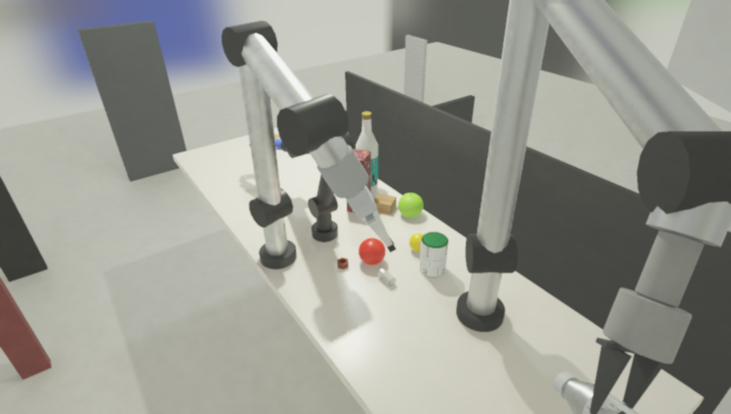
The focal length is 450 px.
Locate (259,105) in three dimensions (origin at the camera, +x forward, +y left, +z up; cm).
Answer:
(103.7, 24.6, 23.4)

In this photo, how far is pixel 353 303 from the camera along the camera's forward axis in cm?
117.4

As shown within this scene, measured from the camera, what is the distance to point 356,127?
233.2 centimetres

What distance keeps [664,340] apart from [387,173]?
1809mm

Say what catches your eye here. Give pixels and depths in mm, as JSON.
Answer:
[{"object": "can", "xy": [434, 254], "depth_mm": 1203}, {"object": "block", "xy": [385, 203], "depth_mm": 1502}, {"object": "battery", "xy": [386, 277], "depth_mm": 1221}]

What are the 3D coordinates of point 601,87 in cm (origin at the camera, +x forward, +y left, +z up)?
(57.2, -30.1, 15.2)

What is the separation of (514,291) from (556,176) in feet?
1.45

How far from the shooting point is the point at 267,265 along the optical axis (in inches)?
50.46

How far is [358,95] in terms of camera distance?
2220 mm

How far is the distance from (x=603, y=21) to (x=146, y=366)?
86.16 inches

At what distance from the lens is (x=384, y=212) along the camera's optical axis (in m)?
1.52

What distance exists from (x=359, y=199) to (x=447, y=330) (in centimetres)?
46.9

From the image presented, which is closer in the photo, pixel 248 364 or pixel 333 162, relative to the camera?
pixel 333 162

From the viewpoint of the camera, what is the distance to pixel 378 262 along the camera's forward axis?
127.6cm

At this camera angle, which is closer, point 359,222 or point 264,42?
point 264,42

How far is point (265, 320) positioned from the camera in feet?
7.45

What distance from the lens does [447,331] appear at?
3.575 feet
